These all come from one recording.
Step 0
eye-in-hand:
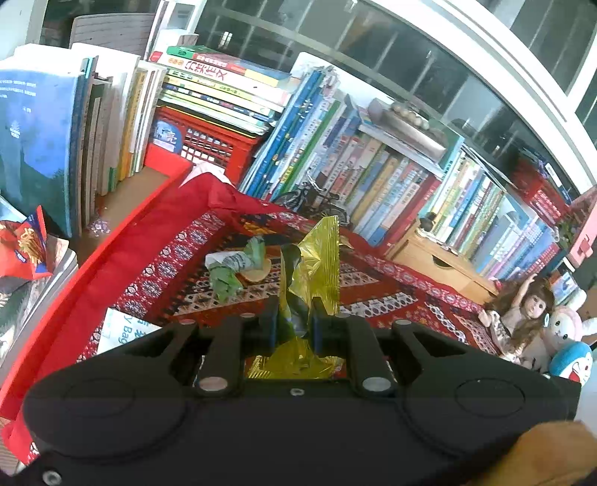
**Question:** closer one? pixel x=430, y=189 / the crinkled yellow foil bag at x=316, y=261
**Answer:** I'd say the crinkled yellow foil bag at x=316, y=261.

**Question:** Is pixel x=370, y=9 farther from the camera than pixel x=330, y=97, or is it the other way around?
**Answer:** Farther: pixel x=370, y=9

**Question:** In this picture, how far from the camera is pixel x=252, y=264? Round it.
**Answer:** 0.40 m, roughly.

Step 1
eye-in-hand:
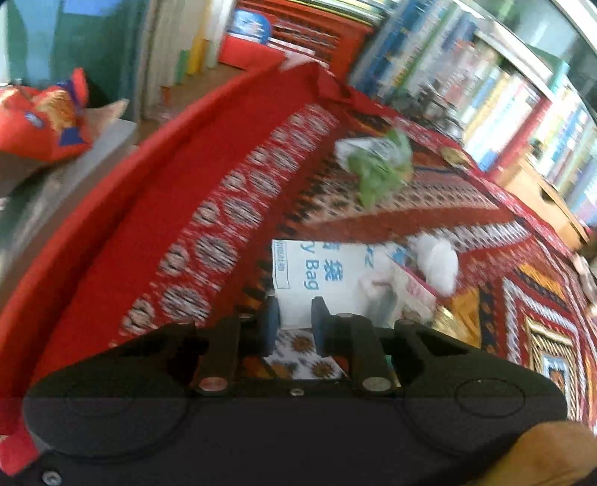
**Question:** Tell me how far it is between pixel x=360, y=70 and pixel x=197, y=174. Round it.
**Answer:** They're about 0.37 m apart.

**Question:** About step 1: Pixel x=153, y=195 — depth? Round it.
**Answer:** Approximately 0.16 m.

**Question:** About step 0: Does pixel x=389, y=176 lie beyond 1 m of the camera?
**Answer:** nope

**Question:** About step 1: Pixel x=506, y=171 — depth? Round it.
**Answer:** The camera is 0.44 m from pixel x=506, y=171.

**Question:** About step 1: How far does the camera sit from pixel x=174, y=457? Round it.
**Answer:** Maybe 0.04 m.

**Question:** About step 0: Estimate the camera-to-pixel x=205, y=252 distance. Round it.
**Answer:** Roughly 0.42 m.

